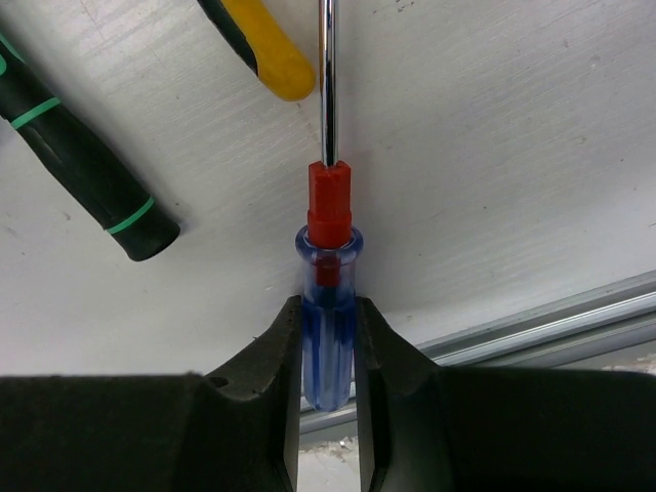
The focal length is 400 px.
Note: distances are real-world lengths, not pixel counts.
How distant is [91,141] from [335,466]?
0.577ft

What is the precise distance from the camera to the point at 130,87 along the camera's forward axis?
110mm

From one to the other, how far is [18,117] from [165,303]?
0.249ft

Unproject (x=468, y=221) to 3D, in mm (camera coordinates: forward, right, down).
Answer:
(127, 43, -9)

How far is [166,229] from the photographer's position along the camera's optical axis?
0.405 ft

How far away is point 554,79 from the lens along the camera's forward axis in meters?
0.10

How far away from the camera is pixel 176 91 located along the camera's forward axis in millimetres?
110

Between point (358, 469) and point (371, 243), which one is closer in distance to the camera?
point (358, 469)

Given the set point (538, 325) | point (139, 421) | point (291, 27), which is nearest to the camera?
point (139, 421)

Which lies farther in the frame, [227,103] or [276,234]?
[276,234]

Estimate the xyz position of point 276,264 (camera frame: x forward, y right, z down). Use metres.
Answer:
(0.140, -0.020, 0.006)

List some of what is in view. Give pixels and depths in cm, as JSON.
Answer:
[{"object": "blue-red screwdriver", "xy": [328, 220], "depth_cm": 11.1}]

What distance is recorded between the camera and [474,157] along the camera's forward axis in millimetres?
116

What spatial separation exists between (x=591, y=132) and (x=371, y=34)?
6.6cm

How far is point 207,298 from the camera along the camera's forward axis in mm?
150

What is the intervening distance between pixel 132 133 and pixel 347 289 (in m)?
0.08

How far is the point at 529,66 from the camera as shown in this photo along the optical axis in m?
0.10

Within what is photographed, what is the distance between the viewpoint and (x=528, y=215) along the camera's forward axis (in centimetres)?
12.5
